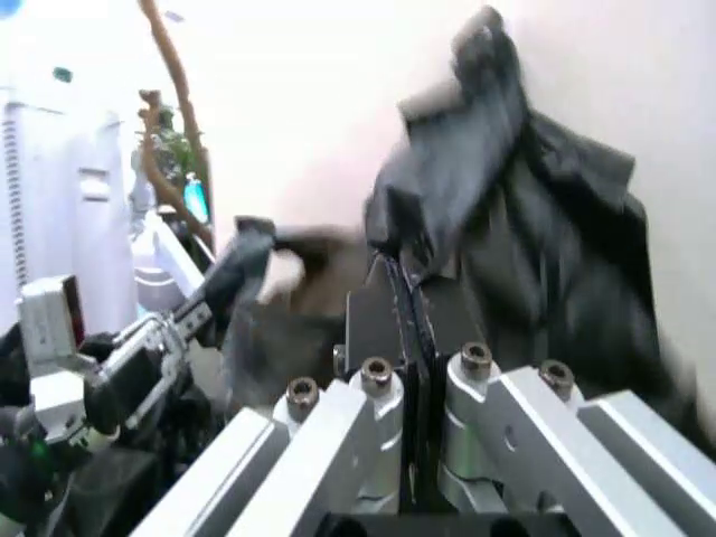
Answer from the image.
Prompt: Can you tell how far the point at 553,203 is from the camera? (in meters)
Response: 0.397 m.

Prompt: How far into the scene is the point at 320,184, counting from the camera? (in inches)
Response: 24.1 in.

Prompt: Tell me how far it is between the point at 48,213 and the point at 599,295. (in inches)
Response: 51.9 in.

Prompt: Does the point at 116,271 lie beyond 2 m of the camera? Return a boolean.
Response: False

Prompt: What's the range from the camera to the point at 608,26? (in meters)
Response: 0.399 m.

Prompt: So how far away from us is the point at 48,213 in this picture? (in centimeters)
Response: 103.8 cm.

